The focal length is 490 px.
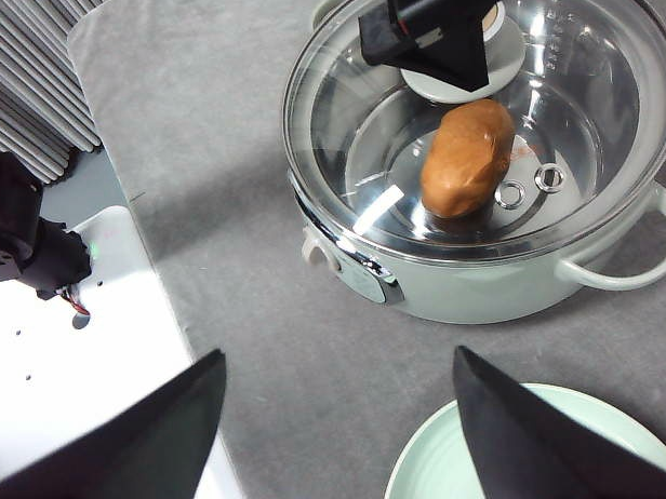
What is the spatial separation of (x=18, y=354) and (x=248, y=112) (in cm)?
32.9

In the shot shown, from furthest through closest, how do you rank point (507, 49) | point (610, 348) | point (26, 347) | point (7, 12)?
point (7, 12) → point (26, 347) → point (610, 348) → point (507, 49)

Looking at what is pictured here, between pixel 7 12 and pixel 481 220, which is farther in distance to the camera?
pixel 7 12

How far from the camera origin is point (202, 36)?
591 mm

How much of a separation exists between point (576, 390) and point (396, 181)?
0.207 m

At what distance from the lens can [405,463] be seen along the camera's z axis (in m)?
0.337

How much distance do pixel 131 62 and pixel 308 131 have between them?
0.377 metres

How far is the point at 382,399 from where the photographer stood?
37.9 centimetres

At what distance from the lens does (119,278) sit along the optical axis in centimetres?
48.1

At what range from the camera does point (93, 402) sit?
0.436 m

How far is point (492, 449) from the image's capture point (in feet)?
0.324

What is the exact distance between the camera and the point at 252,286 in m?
0.444

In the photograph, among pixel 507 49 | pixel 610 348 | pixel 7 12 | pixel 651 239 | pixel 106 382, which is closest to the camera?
pixel 507 49

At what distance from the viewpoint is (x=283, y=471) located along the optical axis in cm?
37.6

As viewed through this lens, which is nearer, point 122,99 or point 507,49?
point 507,49

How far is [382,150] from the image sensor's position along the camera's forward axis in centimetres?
42.1

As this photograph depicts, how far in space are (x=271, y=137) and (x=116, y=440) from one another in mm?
450

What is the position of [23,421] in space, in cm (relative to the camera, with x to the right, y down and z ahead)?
(-27.9, 15.5, 44.5)

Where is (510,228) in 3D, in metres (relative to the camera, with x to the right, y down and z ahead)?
(0.133, -0.016, 0.366)

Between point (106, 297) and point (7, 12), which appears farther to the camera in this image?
point (7, 12)

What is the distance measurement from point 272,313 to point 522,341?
205 mm

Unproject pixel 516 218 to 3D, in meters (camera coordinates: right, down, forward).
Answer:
(0.139, -0.023, 0.370)
